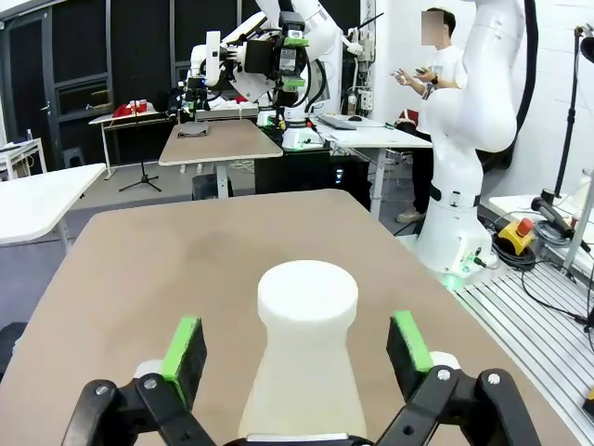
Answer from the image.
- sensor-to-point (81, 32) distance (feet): 10
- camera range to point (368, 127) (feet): 7
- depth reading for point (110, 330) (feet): 1
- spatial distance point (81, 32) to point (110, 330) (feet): 15
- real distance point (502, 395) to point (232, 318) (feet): 1
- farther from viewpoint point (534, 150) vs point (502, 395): point (534, 150)
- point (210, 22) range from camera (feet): 12
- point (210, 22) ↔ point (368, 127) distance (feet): 9
